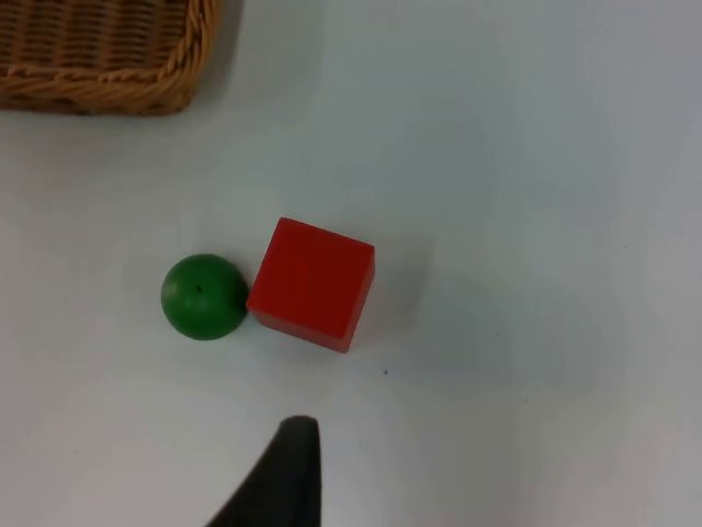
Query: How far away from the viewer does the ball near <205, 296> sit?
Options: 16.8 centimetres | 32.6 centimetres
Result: 32.6 centimetres
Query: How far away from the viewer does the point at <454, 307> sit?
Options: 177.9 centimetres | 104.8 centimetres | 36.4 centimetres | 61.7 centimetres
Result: 36.4 centimetres
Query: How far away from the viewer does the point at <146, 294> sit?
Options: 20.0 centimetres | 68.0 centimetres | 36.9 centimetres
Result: 36.9 centimetres
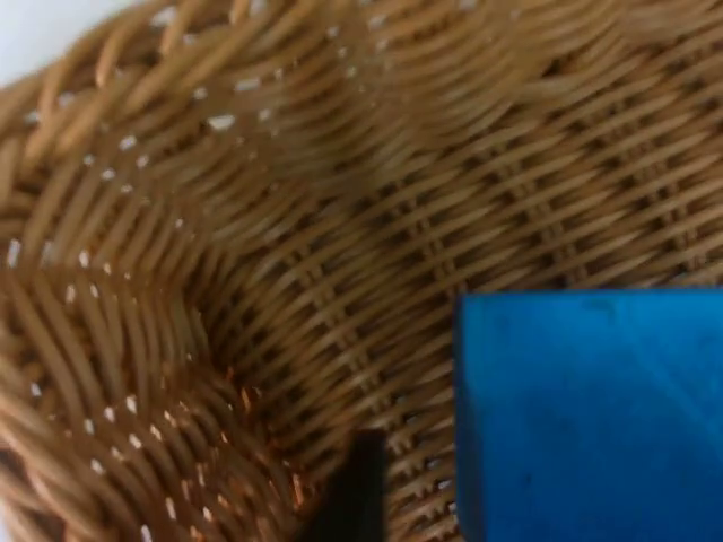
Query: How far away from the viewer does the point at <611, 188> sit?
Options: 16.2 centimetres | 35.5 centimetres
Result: 16.2 centimetres
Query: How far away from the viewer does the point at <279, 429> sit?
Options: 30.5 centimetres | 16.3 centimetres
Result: 16.3 centimetres
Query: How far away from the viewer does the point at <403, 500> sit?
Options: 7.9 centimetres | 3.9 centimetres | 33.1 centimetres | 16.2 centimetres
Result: 16.2 centimetres
